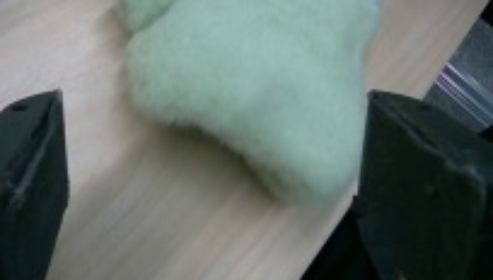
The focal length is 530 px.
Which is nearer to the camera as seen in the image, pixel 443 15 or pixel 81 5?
pixel 81 5

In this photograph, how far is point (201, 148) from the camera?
15.0cm

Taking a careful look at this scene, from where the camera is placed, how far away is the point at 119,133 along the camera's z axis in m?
0.140

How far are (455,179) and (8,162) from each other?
0.062 m

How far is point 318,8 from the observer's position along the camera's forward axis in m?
0.156

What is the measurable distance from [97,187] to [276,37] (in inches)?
2.46

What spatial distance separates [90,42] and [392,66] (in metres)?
0.111

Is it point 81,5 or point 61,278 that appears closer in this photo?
point 61,278

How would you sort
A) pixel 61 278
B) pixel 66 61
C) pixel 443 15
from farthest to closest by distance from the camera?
1. pixel 443 15
2. pixel 66 61
3. pixel 61 278

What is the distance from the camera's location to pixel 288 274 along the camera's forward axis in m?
0.146

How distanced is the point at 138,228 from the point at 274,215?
0.039m

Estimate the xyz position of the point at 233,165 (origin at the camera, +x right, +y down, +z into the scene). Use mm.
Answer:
(-4, 7, 152)

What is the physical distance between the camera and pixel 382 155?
97 millimetres

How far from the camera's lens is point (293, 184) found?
0.461 ft

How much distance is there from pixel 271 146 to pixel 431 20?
12.0 cm

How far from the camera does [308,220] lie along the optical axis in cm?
15.5

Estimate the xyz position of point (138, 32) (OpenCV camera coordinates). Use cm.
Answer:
(-3.1, -3.1, 14.6)

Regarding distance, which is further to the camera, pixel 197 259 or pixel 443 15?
pixel 443 15

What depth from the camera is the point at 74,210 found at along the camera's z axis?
0.126 metres

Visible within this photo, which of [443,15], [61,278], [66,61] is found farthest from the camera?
[443,15]

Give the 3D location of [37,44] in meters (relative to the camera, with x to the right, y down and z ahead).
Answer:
(-0.059, -0.027, 0.139)

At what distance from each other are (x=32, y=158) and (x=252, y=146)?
6.7 centimetres

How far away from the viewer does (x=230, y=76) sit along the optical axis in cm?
13.2
